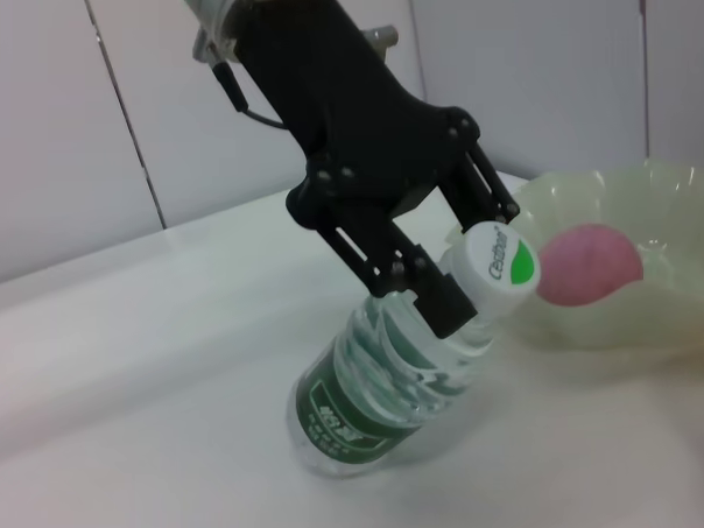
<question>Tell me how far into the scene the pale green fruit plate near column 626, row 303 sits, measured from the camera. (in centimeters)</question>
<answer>38.6</answer>
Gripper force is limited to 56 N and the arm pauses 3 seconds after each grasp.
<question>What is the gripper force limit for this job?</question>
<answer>The gripper force limit is 56 N.</answer>
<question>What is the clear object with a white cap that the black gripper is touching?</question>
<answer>A bottle of water</answer>
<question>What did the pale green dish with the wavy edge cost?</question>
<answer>Can't tell from the photo</answer>
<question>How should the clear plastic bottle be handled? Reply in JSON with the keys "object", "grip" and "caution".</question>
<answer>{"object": "clear plastic bottle", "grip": "hold it firmly but gently near the neck", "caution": "avoid squeezing the thin plastic sides, and set it down upright"}</answer>
